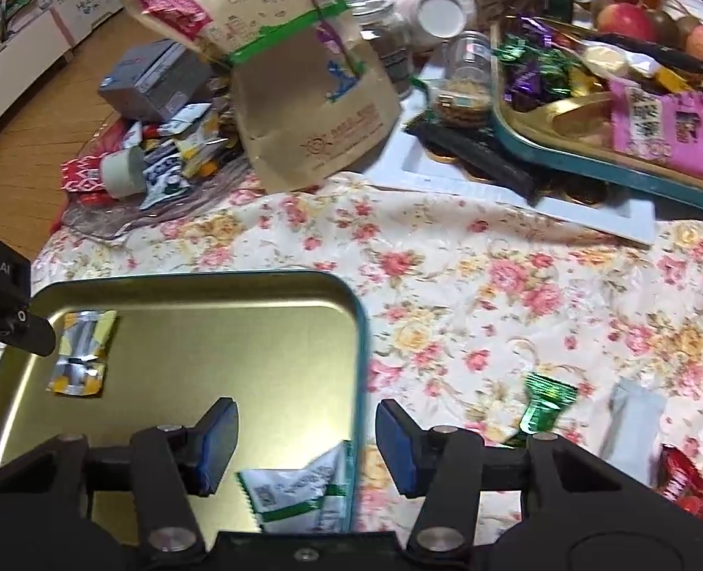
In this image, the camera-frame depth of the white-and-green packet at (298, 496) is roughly 22.5 centimetres.
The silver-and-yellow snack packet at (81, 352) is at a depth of 32.0 centimetres.
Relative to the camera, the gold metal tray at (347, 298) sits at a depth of 30.9 centimetres.
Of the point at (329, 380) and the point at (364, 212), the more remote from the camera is the point at (364, 212).
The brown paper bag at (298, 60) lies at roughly 33.8 centimetres from the camera.
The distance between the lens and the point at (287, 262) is 35.8 centimetres.
